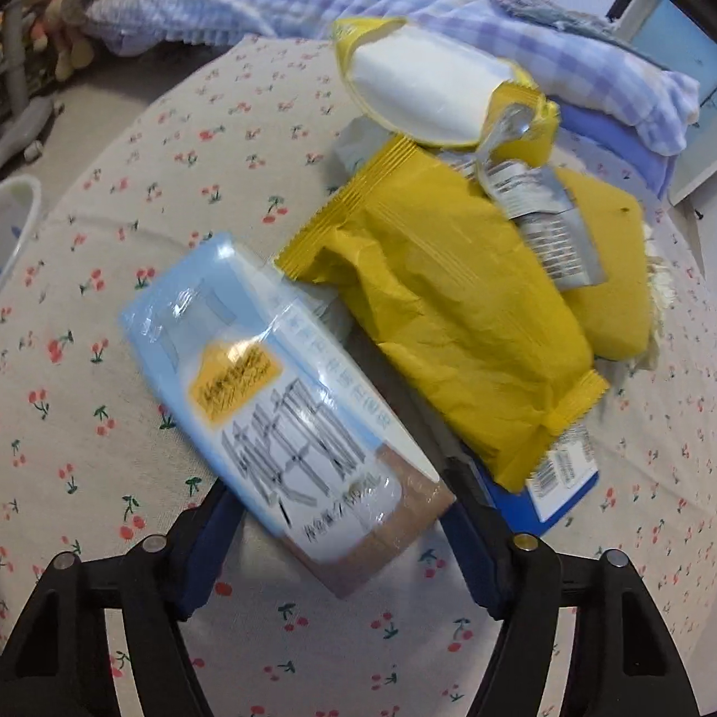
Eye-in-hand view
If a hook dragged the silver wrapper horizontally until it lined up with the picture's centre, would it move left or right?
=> left
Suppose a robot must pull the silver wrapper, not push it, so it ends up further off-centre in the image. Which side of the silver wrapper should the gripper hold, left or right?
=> right
